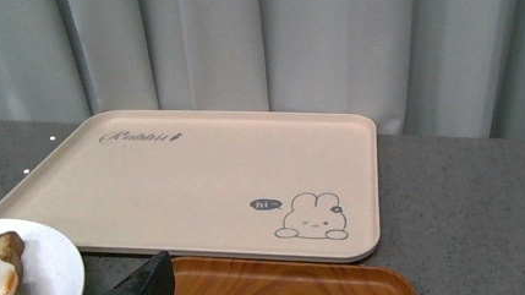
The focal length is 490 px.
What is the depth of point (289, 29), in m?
0.57
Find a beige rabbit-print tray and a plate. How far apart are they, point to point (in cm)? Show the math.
Beige rabbit-print tray: pixel (214, 184), depth ~ 52.6 cm
Plate: pixel (53, 269), depth ~ 38.2 cm
Difference across the image ~ 11.3 cm
Depth difference = 52.6 - 38.2 = 14.4 cm
Distance = sqrt(difference across the image**2 + depth difference**2) = sqrt(11.3**2 + 14.4**2) = 18.3 cm
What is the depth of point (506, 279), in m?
0.41
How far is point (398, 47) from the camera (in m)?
0.57
